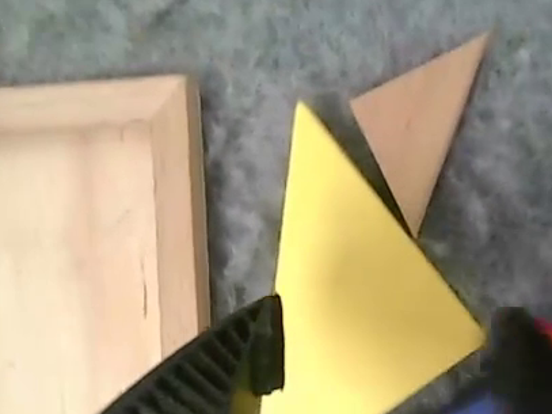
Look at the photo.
quick check: the spot at (225,333) or the yellow triangle at (351,288) closer to cam?
the spot at (225,333)

Is the spot at (526,63) at less than 2 inches from the camera? Answer yes or no.
no

What depth does the camera see the tan triangle at (419,125) at, in inches? A rough figure will do.
5 inches

i need the depth for the spot at (8,349)
(in inches) A rough figure will do.
7 inches

Measure how much further back the spot at (99,174) is relative to the spot at (273,325). (in inches) A rough figure will do.
2 inches

Given 3 inches, is the spot at (389,34) nearer the camera than that? Answer yes or no.
no

Work out how far the spot at (517,255) is from the camera's viewpoint. (in inches) A rough figure will do.
5 inches

